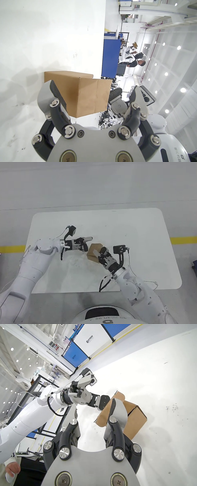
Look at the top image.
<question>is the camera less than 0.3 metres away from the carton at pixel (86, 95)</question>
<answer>Yes.</answer>
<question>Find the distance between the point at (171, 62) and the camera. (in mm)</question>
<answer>4446 millimetres.</answer>
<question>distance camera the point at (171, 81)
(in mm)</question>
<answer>4261 millimetres.</answer>
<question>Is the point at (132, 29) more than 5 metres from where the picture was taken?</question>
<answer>Yes.</answer>
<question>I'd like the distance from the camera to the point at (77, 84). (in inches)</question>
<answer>4.9 inches.</answer>
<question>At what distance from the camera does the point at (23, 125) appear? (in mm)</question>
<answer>120 millimetres.</answer>
